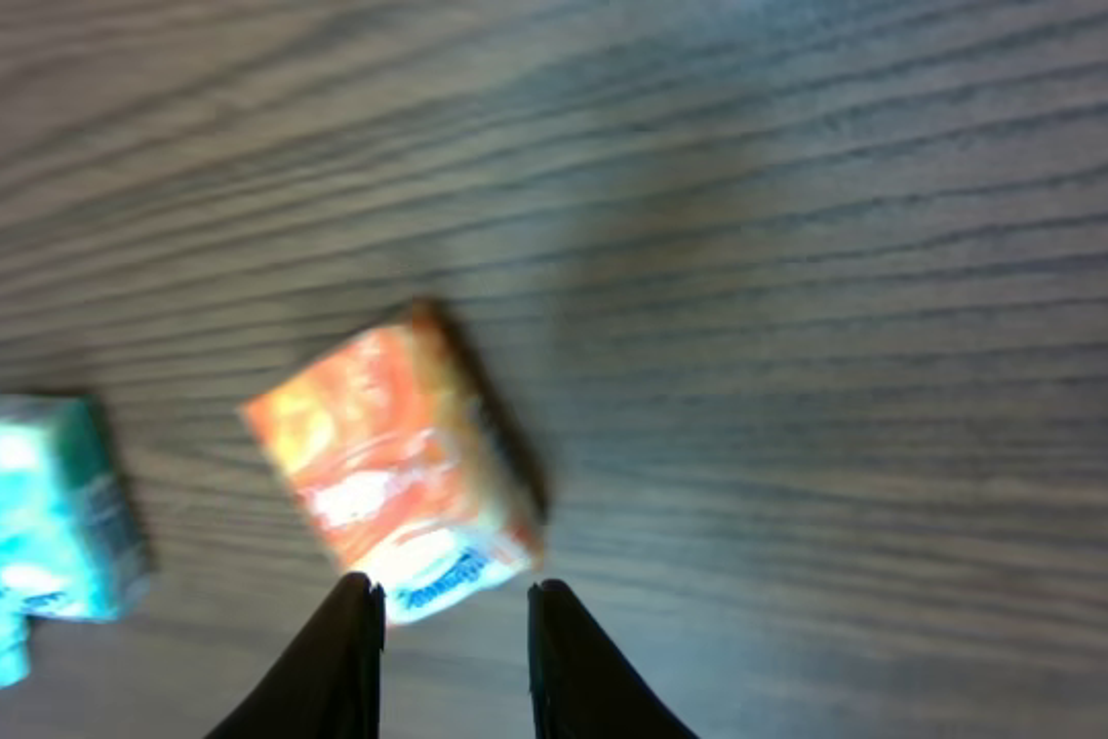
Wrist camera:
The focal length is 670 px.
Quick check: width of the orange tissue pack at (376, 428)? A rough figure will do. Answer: 0.05 m
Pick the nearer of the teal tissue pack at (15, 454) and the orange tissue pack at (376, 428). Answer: The orange tissue pack is nearer the lens.
